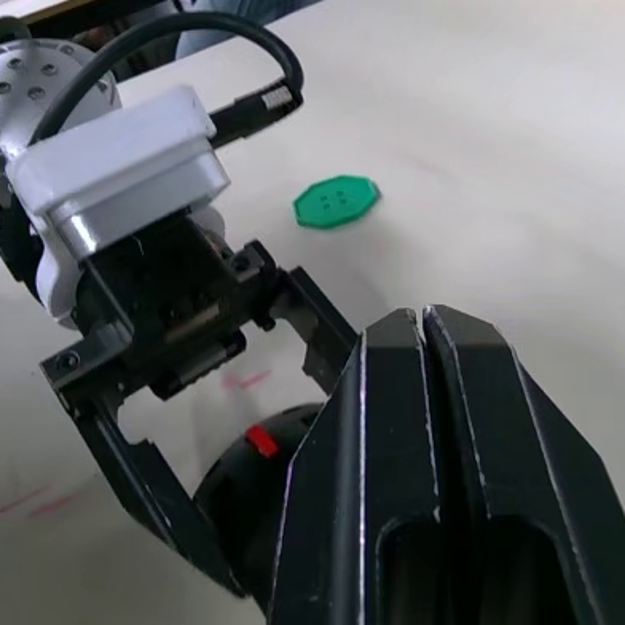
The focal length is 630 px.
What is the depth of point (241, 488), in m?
0.184
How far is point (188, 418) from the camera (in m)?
0.261
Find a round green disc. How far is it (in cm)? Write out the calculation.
Position in the image: (335, 201)
Edges: (296, 213), (377, 189)
Size in the image = √((377 - 296)² + (213 - 189)²) = 84 px
Actual size ≈ 4.9 cm
Depth = focal length · actual size / size in the image = 630 · 4.9 / 84 = 36.8 cm
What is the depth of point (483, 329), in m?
0.082
